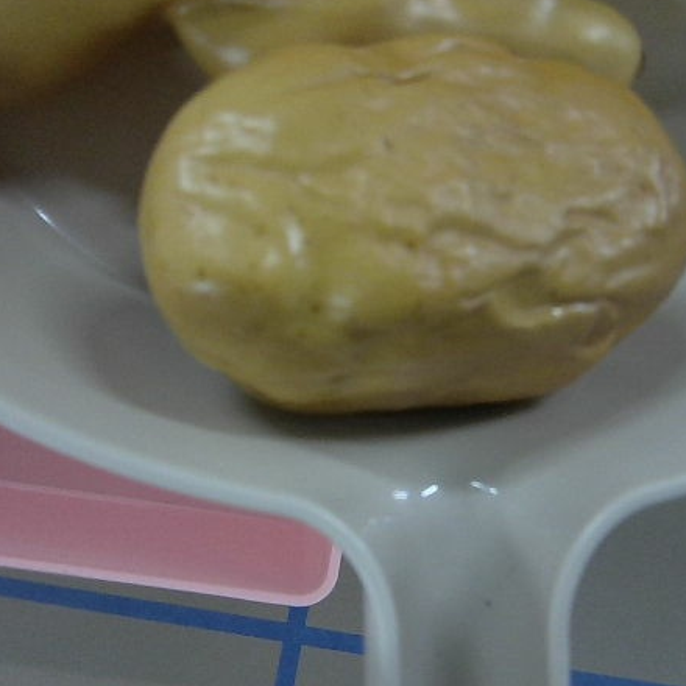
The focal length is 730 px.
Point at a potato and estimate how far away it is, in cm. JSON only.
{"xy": [423, 222], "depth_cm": 9.7}
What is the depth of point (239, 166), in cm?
9.8
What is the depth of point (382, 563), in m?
0.096
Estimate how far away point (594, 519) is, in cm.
10.6
